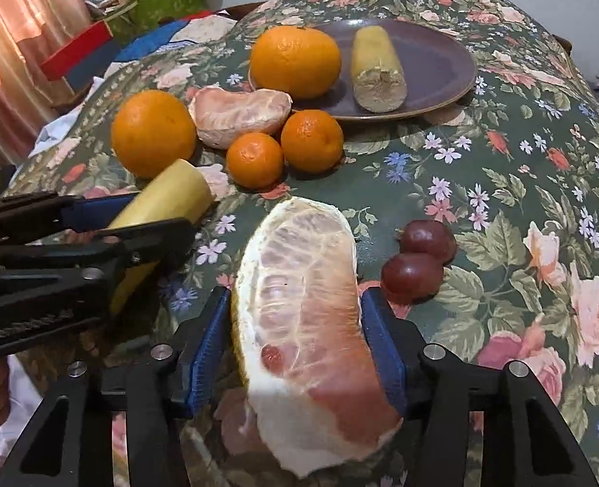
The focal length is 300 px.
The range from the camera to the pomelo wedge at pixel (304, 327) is 10.2cm.
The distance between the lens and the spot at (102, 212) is 14.2cm.
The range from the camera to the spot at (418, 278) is 11.2cm.
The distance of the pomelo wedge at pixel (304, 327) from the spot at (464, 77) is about 20.8cm.
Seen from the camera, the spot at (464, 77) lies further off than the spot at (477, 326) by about 6.7cm.
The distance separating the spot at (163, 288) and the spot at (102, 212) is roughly 5.9cm.
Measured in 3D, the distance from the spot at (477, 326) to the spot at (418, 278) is 3.5cm.
